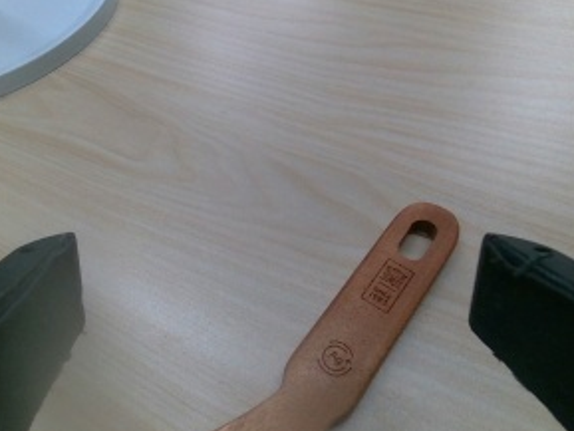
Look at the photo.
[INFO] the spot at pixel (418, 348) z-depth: 15.2 cm
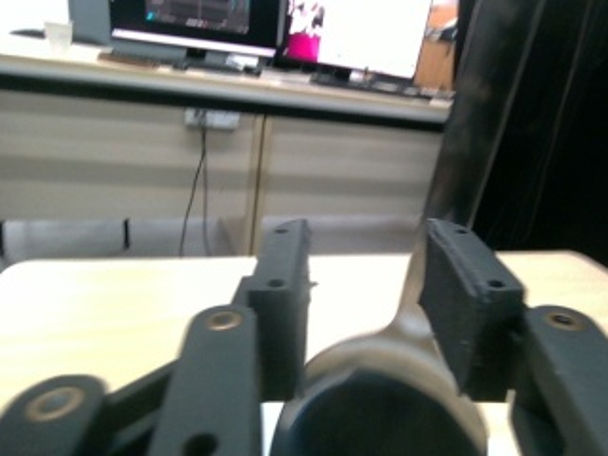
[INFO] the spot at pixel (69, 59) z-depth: 114.9 cm
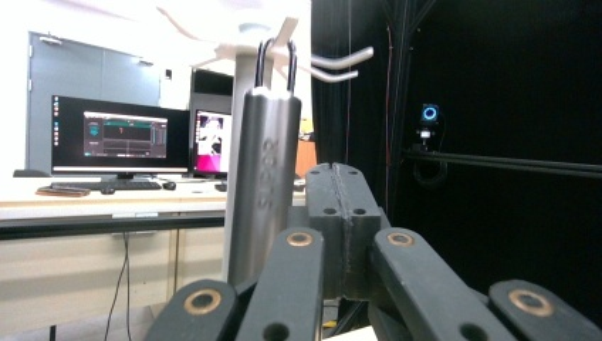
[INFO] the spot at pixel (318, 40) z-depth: 179.9 cm
